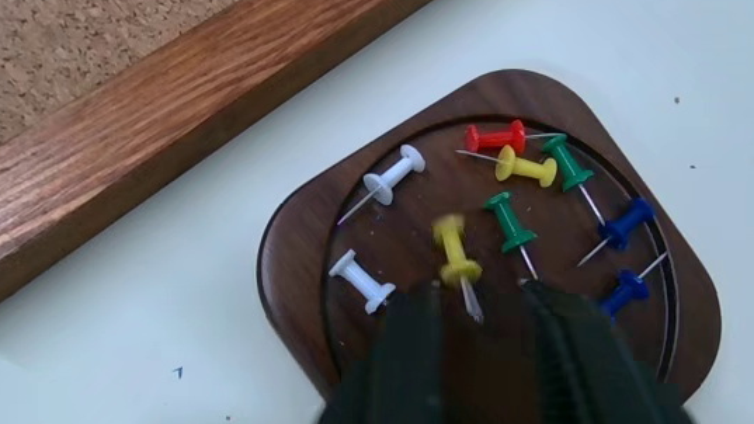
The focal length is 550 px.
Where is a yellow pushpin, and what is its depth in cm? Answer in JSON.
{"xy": [461, 270], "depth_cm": 12.5}
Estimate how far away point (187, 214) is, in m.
0.126
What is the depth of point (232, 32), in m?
0.122
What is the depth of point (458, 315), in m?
0.125
